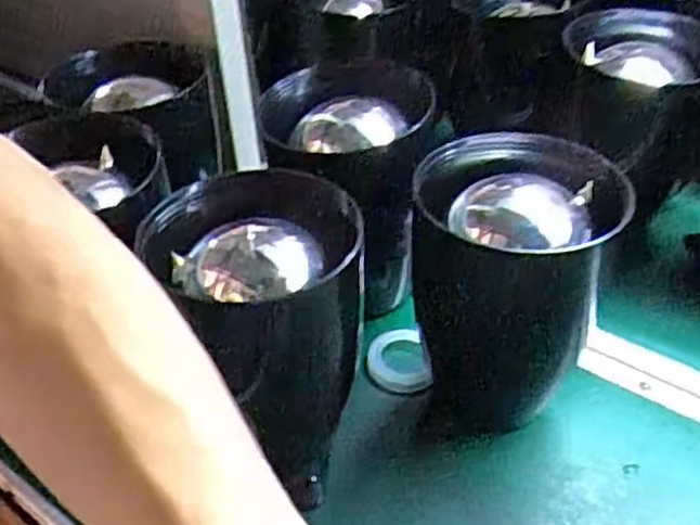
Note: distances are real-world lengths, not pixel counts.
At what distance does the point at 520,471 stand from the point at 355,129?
0.27m

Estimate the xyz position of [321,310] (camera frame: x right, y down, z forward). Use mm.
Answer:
(-16, 27, 423)

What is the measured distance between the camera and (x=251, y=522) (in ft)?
0.69

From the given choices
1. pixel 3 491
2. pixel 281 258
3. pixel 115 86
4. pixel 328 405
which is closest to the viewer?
pixel 281 258

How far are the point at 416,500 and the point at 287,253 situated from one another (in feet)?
0.66

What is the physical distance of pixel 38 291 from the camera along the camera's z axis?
0.714ft

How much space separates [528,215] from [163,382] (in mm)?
308

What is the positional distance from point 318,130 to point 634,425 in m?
0.32

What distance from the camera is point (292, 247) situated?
44.9cm

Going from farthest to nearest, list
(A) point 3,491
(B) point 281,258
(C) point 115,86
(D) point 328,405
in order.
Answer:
(C) point 115,86 > (A) point 3,491 > (D) point 328,405 > (B) point 281,258

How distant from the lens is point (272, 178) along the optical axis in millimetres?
483

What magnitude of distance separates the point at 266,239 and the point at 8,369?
9.27 inches

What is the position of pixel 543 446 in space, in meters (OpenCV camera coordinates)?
(0.137, 0.130, 0.531)

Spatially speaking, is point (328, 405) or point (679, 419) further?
point (679, 419)

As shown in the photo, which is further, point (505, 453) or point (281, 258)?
point (505, 453)

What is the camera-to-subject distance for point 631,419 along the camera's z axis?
1.789ft

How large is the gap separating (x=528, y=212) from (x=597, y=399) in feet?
0.56

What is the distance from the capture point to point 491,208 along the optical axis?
478 mm

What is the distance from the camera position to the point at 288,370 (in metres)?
0.45

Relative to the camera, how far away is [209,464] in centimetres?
21.2

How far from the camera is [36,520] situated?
52.0 centimetres

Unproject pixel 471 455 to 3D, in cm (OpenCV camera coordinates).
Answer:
(8.7, 13.8, 53.7)

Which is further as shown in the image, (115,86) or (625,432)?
(115,86)
